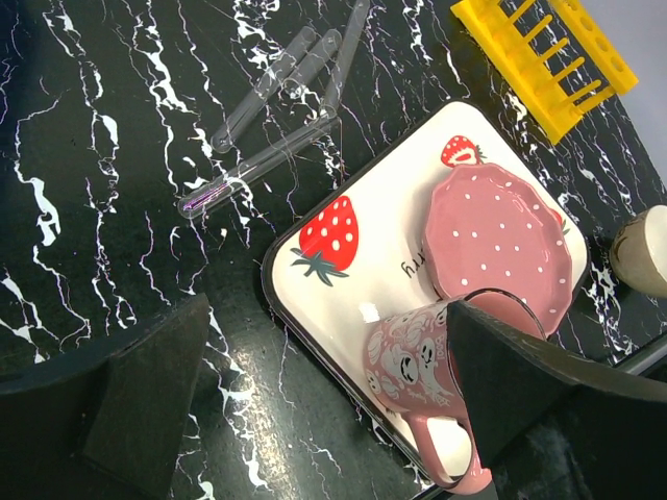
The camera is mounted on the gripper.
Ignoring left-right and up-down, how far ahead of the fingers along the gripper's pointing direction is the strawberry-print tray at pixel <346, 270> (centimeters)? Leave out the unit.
14.5
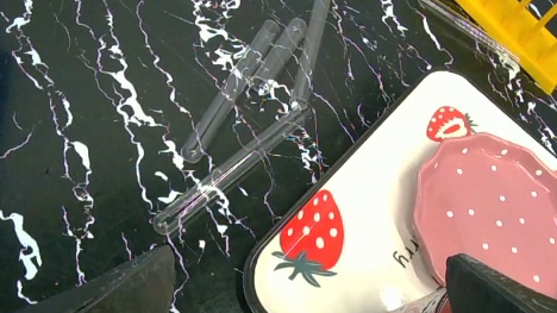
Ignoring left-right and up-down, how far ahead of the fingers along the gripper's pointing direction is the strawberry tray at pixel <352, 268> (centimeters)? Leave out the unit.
13.6
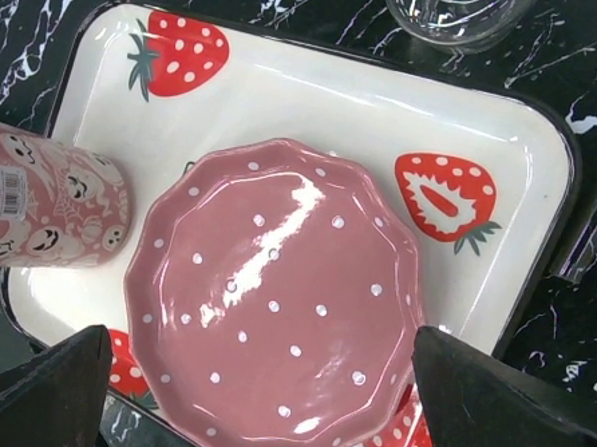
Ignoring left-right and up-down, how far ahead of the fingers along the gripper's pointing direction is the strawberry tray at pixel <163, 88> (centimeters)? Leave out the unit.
25.6
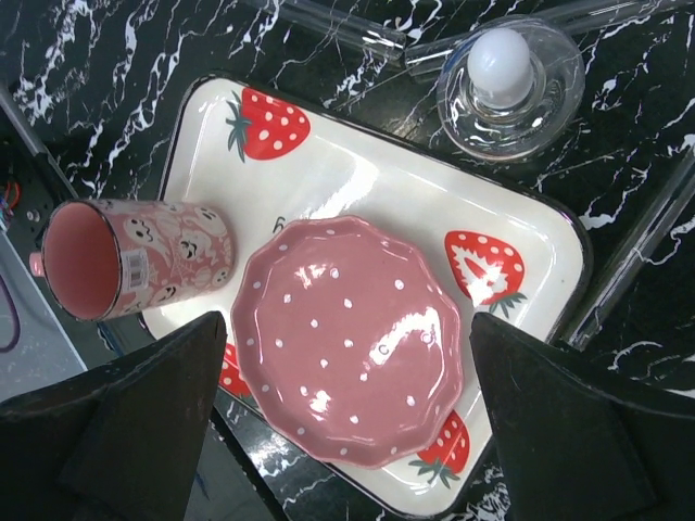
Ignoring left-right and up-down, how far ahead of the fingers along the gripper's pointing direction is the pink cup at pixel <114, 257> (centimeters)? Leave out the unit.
10.4
